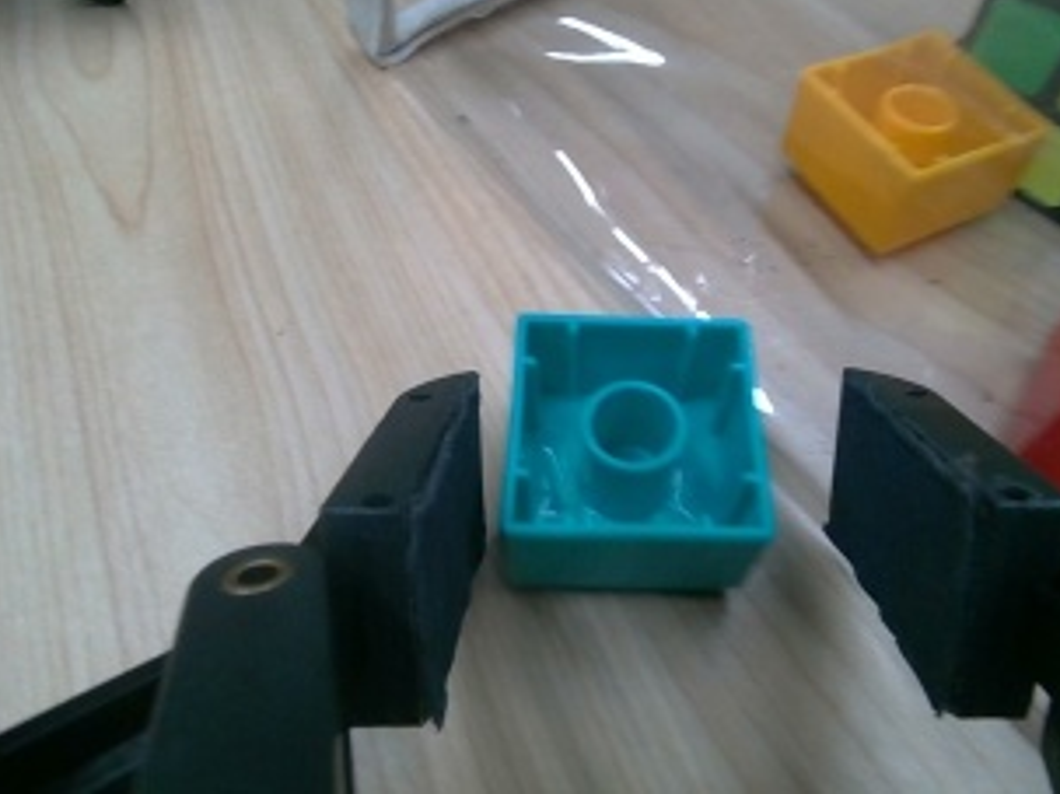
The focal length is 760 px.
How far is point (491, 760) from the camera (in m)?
0.095
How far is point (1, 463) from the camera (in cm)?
11.4
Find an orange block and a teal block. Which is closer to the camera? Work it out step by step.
Orange block: at (914, 138), depth ≈ 13.0 cm
Teal block: at (638, 501), depth ≈ 8.9 cm
Comparison: 8.9 < 13.0
Answer: teal block
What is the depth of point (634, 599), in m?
0.106
